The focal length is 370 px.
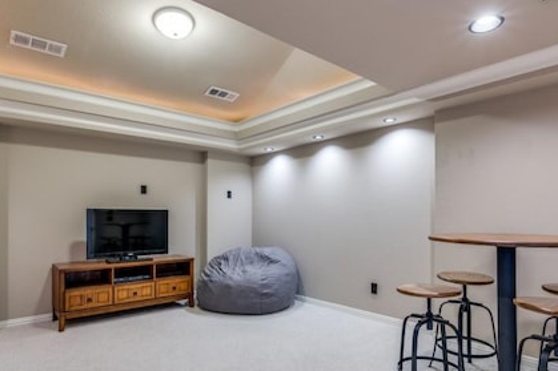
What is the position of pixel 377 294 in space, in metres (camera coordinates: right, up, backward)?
(1.17, -1.30, -4.25)

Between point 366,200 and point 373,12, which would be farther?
point 366,200

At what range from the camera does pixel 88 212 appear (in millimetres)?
4439

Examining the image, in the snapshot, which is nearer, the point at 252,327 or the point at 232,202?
the point at 252,327

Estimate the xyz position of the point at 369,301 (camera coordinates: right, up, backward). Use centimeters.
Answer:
(110, -141, -433)

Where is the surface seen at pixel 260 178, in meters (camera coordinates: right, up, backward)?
(-0.29, 0.09, -6.14)

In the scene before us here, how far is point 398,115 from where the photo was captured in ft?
12.8

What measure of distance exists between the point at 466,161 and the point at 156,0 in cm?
307

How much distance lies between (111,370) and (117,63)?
118 inches

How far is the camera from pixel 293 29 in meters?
2.39

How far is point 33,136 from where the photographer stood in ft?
14.8

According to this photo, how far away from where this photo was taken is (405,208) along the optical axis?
4.07 m

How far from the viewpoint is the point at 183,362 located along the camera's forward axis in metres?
3.03

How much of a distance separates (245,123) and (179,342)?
318cm

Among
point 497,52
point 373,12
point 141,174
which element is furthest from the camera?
point 141,174

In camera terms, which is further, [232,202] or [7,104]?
[232,202]

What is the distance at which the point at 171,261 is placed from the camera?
15.7 ft

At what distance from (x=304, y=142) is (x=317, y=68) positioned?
1.28 meters

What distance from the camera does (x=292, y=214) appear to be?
5.45 metres

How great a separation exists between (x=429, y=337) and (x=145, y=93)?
14.0 feet

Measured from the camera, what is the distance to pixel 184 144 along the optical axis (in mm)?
5320

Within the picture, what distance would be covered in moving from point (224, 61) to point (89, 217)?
7.84ft

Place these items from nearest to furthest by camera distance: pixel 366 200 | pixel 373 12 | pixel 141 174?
pixel 373 12, pixel 366 200, pixel 141 174
